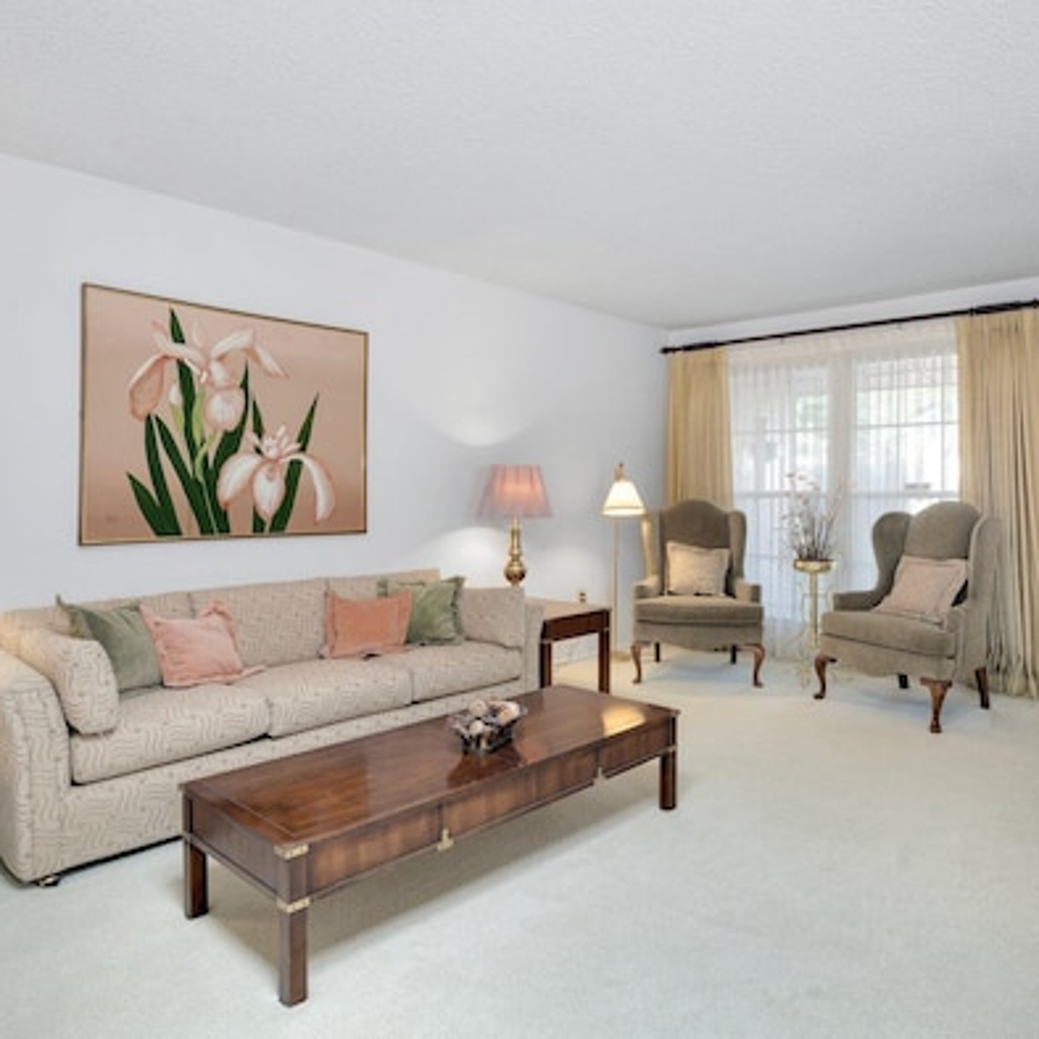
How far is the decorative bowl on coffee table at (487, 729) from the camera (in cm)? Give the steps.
Edges: (449, 719), (521, 719)
True span ≈ 23.6 cm
Span in pixels = 521 - 449 = 72 px
Focal length ≈ 830 px
Depth = focal length × true span / span in pixels = 830 × 23.6 / 72 = 272.1 cm
